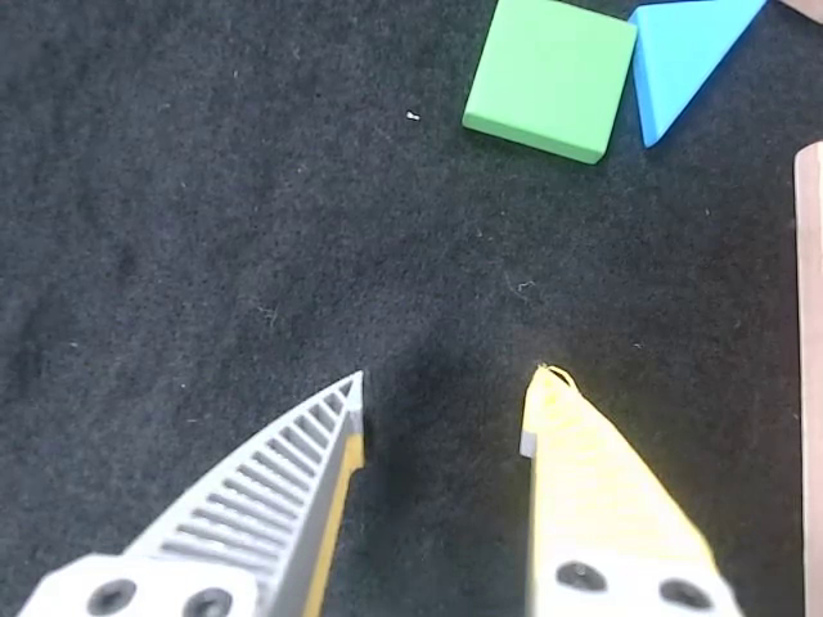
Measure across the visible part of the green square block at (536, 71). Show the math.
Actual span ≈ 3.7 cm
Edge pixels: (482, 55), (620, 96)
Span in pixels = √((620 − 482)² + (96 − 55)²) = 144 px
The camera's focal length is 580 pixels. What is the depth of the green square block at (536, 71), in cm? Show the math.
Depth = focal length × actual span ÷ span in pixels = 580 × 3.7 ÷ 144 = 14.9 cm
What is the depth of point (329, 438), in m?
0.109
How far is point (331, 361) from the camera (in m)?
0.148
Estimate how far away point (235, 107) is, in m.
0.157
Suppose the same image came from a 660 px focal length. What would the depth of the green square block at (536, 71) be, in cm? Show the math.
Depth = focal length × actual span ÷ span in pixels = 660 × 3.7 ÷ 144 = 17.0 cm
